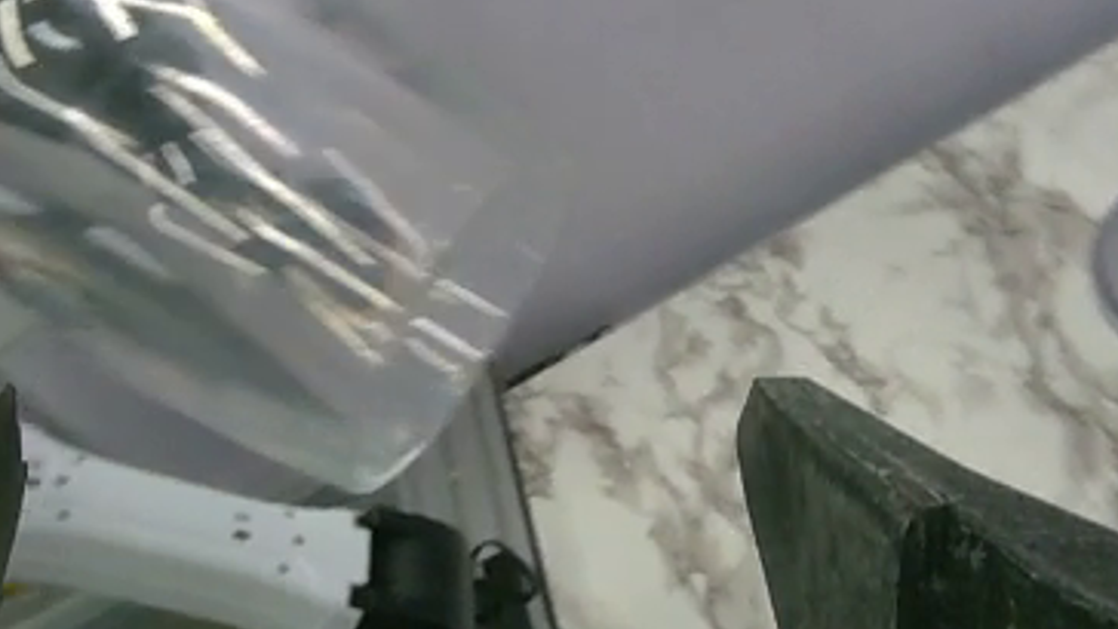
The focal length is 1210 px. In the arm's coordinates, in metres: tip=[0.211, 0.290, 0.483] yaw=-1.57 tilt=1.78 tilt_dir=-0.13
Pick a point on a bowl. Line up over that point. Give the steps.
Bowl: at (219, 191)
Going straight down, the gripper lands: below the image
Offset right in the image ≈ -0.012 m
Offset up in the image ≈ 0.025 m
Image right, in the arm's axes = (cos(yaw), sin(yaw)) = (cos(-1.57), sin(-1.57)) = (0.001, -1.000)
Image up, in the arm's axes = (-sin(yaw), cos(yaw)) = (1.000, 0.001)
Move = offset right × image right + offset up × image up = -0.012 × (0.001, -1.000) + 0.025 × (1.000, 0.001) = (0.025, 0.012) m
Target = tip + move = (0.211, 0.290) + (0.025, 0.012) = (0.236, 0.302) m
Distance to move = √(0.025² + 0.012²) = 0.028 m
Lined up before moving (within 0.02 m)? 0.028 ≥ 0.02, so no
